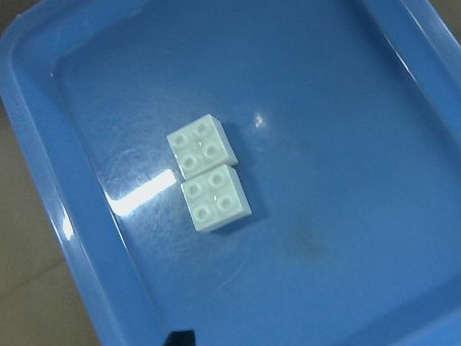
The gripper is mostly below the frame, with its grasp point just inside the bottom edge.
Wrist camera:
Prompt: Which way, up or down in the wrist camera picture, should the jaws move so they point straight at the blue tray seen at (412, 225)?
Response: up

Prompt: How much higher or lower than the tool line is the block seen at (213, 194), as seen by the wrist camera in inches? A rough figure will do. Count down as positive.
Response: -1

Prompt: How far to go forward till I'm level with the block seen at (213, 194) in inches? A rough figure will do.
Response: 5

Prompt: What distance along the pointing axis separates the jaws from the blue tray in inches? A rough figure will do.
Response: 5

